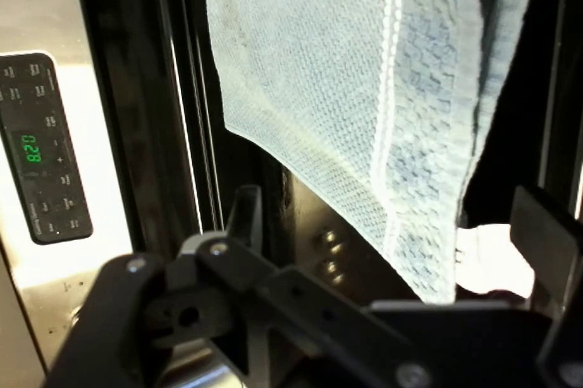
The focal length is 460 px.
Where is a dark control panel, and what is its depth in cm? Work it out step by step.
Location: (43, 123)
Endpoints: (14, 54), (60, 241)
Size in pixels = sqrt((60 - 14)^2 + (241 - 54)^2) = 193 px
Actual size ≈ 24.3 cm
Distance from the camera = focal length * actual size / size in pixels = 460 * 24.3 / 193 = 57.9 cm
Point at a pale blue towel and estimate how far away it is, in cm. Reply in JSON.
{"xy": [325, 65], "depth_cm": 29.6}
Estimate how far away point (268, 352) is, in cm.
10.0
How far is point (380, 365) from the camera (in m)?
0.071
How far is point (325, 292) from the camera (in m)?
0.092
